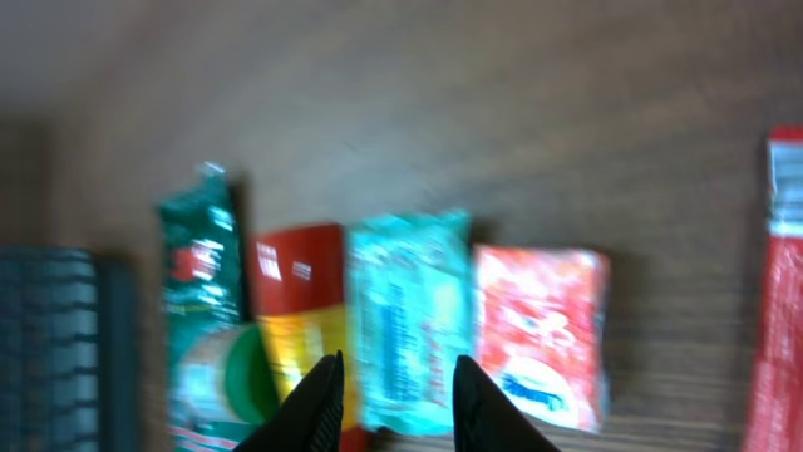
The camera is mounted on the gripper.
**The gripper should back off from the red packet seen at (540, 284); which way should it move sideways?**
left

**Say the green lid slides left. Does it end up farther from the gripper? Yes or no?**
Yes

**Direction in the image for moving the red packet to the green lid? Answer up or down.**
down

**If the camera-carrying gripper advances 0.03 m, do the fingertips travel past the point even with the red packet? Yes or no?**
No

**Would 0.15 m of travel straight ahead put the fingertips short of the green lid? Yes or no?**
No

